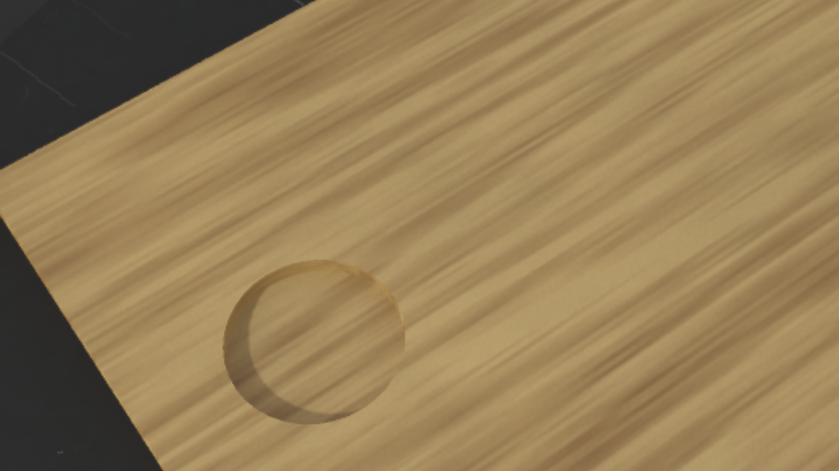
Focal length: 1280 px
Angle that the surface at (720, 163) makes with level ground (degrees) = 0
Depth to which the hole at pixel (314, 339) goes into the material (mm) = 5
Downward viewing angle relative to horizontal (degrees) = 60
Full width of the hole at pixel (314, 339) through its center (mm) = 34
